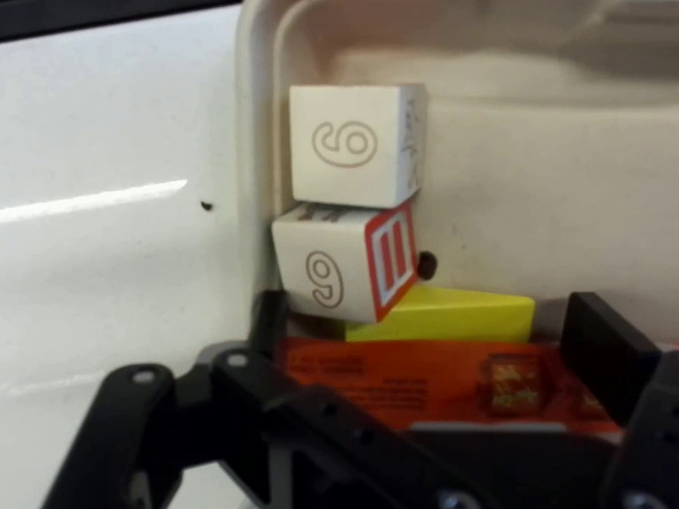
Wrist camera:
From the camera's viewpoint, the closer of the spot at (327, 439) and the yellow block at (443, 316) is the spot at (327, 439).
From the camera's viewpoint, the closer of the spot at (206, 288) and the open foam tray at (578, 155) is the open foam tray at (578, 155).
Going straight from the open foam tray at (578, 155) to the yellow block at (443, 316) covers 0.06 meters.
In this image, the depth of the flat orange-red packet at (380, 384) is roughly 0.15 meters.
The spot at (602, 425) is at a depth of 0.15 meters.
Measured from the camera, the spot at (326, 302) is 0.15 meters away.
